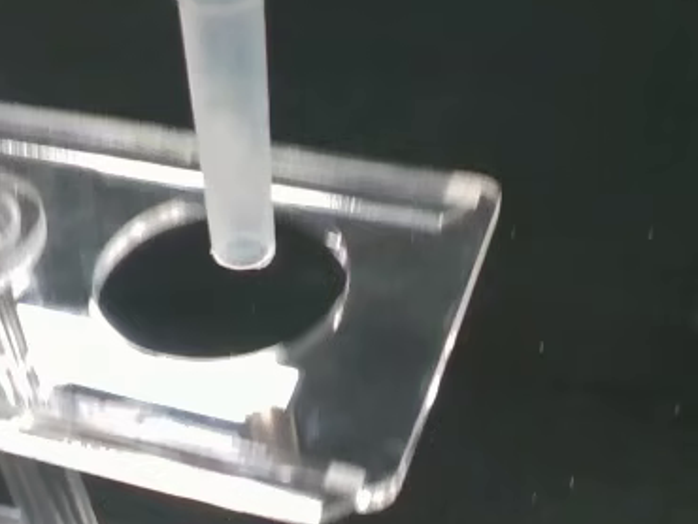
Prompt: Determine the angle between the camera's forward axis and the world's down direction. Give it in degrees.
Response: 49 deg

